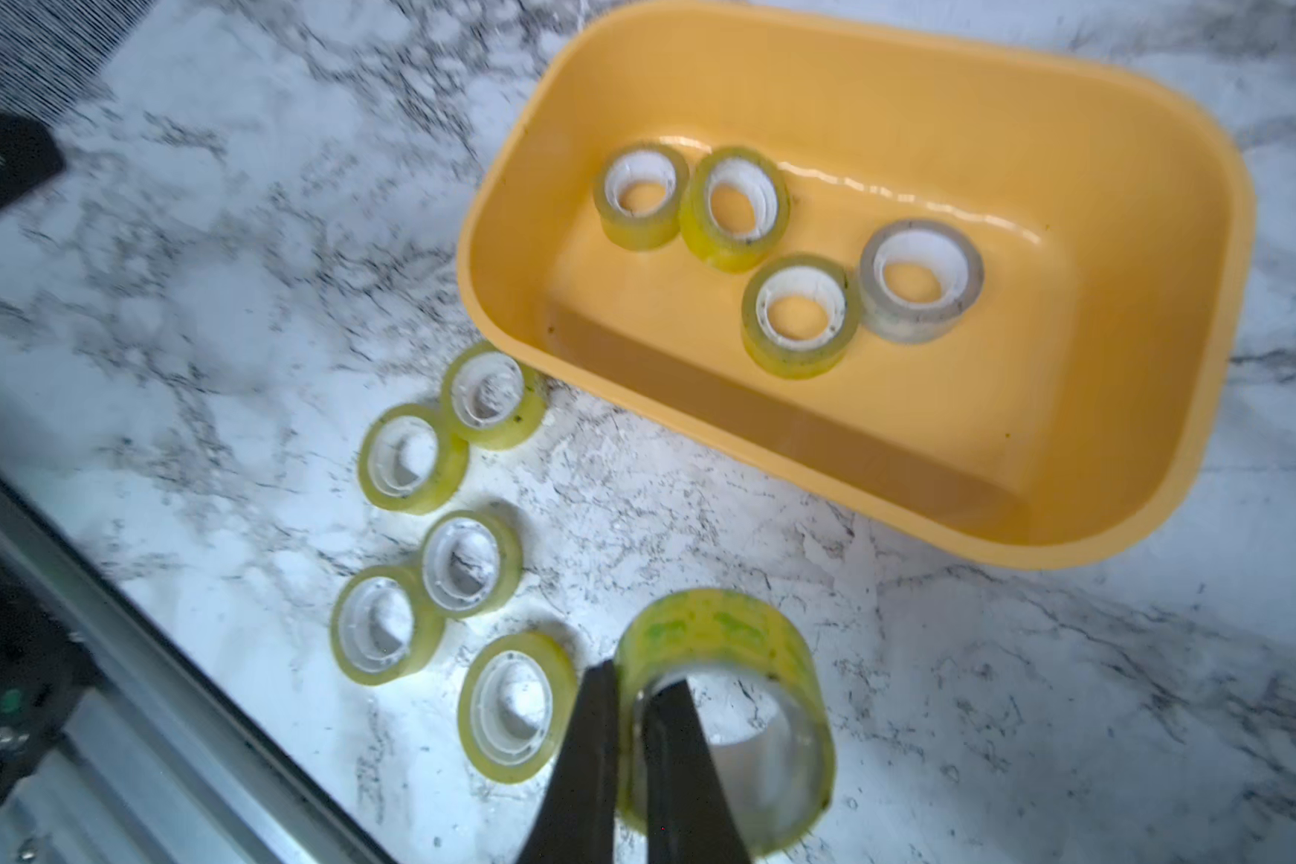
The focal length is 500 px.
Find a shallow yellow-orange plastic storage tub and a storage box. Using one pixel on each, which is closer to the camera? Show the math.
Shallow yellow-orange plastic storage tub: at (1140, 235), depth ~ 17.7 cm
Storage box: at (899, 190), depth ~ 23.5 cm
Compare the depths: 17.7 < 23.5
Closer to the camera: shallow yellow-orange plastic storage tub
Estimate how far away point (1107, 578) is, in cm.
18.4
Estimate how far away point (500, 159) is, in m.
0.211
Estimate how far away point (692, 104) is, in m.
0.250
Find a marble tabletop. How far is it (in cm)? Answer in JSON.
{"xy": [1018, 714], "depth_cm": 17.8}
